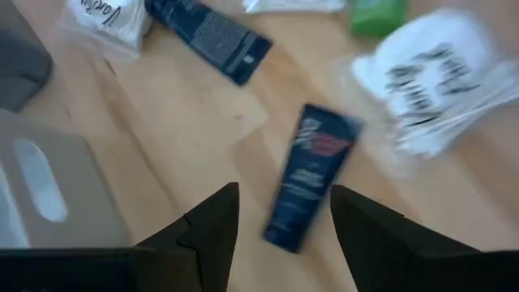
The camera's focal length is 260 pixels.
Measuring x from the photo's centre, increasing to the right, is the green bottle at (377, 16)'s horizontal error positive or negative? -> positive
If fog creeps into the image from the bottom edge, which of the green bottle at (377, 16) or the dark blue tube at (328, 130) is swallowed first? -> the dark blue tube
